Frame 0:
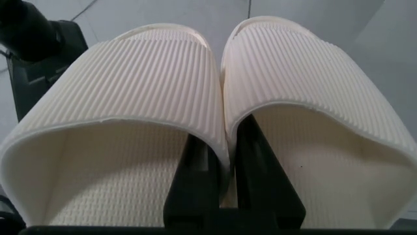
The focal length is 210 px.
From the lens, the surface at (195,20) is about 93 centimetres away.
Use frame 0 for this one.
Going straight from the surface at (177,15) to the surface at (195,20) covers 9 centimetres.
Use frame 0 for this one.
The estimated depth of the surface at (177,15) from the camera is 95 centimetres.
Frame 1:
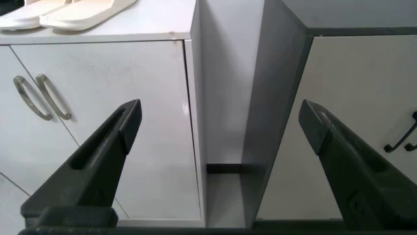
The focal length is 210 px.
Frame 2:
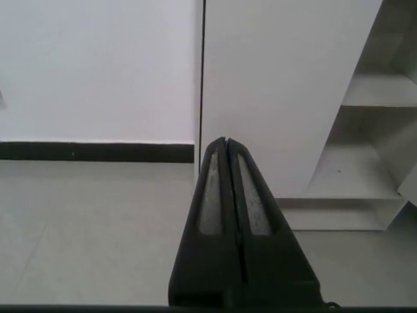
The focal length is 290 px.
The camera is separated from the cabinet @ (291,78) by 45 centimetres.
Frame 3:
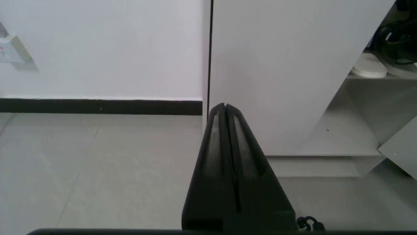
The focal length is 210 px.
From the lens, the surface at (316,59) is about 34 centimetres away.
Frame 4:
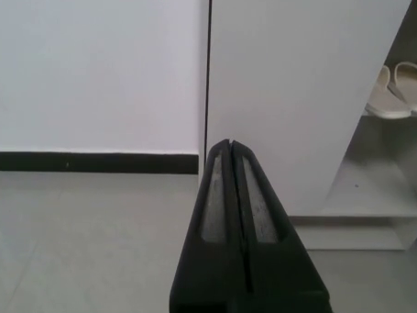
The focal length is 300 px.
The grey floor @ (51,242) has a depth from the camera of 68 centimetres.
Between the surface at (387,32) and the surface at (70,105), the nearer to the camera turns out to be the surface at (387,32).
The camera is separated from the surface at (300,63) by 41 centimetres.
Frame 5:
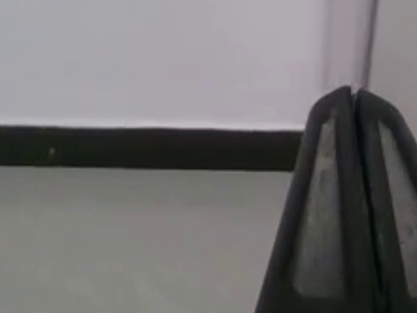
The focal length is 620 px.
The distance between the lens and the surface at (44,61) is 78 centimetres.
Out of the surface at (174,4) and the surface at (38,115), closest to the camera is the surface at (174,4).
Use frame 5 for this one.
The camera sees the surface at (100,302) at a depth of 73 centimetres.
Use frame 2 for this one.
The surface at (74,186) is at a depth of 78 centimetres.
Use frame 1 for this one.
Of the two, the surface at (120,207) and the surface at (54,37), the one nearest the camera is the surface at (54,37).
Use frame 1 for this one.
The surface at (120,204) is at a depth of 74 centimetres.
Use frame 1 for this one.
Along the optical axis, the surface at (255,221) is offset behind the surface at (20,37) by 43 centimetres.
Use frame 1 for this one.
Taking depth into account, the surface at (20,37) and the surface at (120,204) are 59 centimetres apart.
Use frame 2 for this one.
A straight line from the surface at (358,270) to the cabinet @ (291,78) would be 51 centimetres long.
